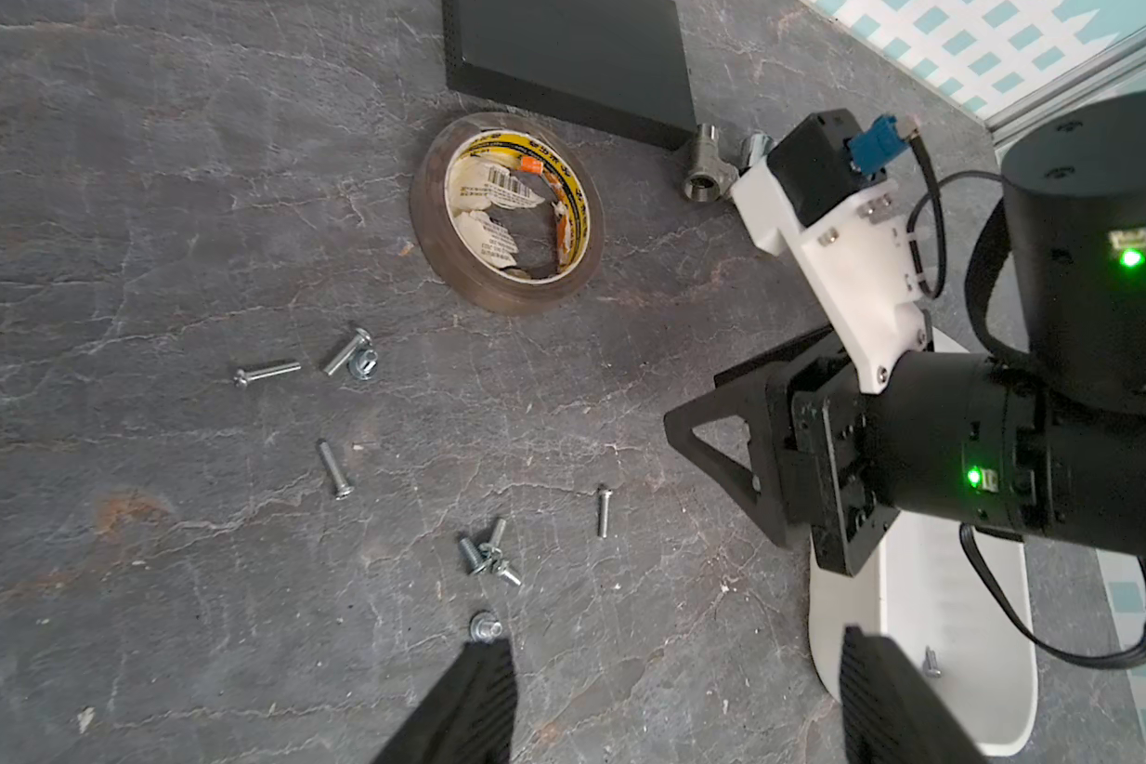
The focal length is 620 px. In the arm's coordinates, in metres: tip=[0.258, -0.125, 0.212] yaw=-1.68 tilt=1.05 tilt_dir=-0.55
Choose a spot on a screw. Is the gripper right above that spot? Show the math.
Screw: pixel (335, 472)
Going straight down, the gripper lands at: (363, 651)
Offset right in the picture ≈ -0.023 m
Offset up in the picture ≈ 0.061 m
Picture right, in the arm's axes = (cos(yaw), sin(yaw)) = (cos(-1.68), sin(-1.68)) = (-0.109, -0.994)
Picture up, in the arm's axes = (-sin(yaw), cos(yaw)) = (0.994, -0.109)
Move = offset right · picture right + offset up · picture up = -0.023 · (-0.109, -0.994) + 0.061 · (0.994, -0.109) = (0.063, 0.016) m
Target = tip + move = (0.258, -0.125) + (0.063, 0.016) = (0.321, -0.109) m
Length of the move = √(0.063² + 0.016²) = 0.065 m
Lined up (within 0.02 m)? 0.065 ≥ 0.02, so no
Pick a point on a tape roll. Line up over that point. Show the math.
Tape roll: pixel (502, 139)
Going straight down, the gripper lands at: (363, 651)
Offset right in the picture ≈ 0.021 m
Offset up in the picture ≈ 0.227 m
Picture right, in the arm's axes = (cos(yaw), sin(yaw)) = (cos(-1.68), sin(-1.68)) = (-0.109, -0.994)
Picture up, in the arm's axes = (-sin(yaw), cos(yaw)) = (0.994, -0.109)
Move = offset right · picture right + offset up · picture up = 0.021 · (-0.109, -0.994) + 0.227 · (0.994, -0.109) = (0.223, -0.046) m
Target = tip + move = (0.258, -0.125) + (0.223, -0.046) = (0.481, -0.171) m
Length of the move = √(0.223² + (-0.046)²) = 0.228 m
Lined up to begin with (within 0.02 m)? 0.228 ≥ 0.02, so no
